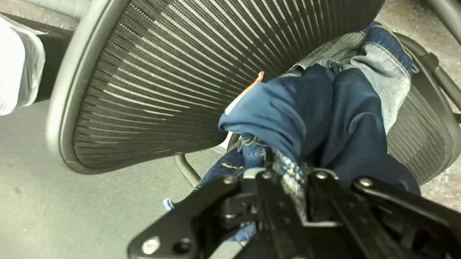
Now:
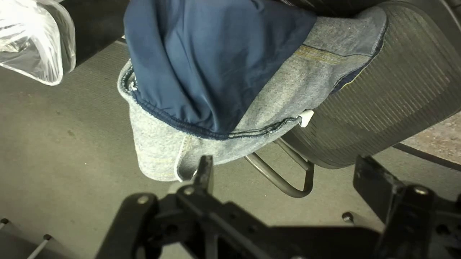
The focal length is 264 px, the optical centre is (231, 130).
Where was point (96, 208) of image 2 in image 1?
out of view
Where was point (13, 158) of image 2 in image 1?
out of view
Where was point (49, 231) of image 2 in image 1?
out of view
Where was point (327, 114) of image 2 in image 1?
hidden
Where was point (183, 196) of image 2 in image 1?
on the gripper
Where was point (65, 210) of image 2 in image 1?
out of view
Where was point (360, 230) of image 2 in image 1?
on the gripper
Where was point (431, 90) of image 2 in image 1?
[409, 143]
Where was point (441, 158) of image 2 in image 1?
hidden
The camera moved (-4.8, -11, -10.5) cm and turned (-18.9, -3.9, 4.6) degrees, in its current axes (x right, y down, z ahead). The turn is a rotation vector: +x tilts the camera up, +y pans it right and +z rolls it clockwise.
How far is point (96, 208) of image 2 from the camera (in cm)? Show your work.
In image 1: out of view, so can't triangulate
Depth ≈ 224.9 cm
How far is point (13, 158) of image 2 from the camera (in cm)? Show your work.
In image 1: out of view, so can't triangulate
Depth ≈ 212.6 cm
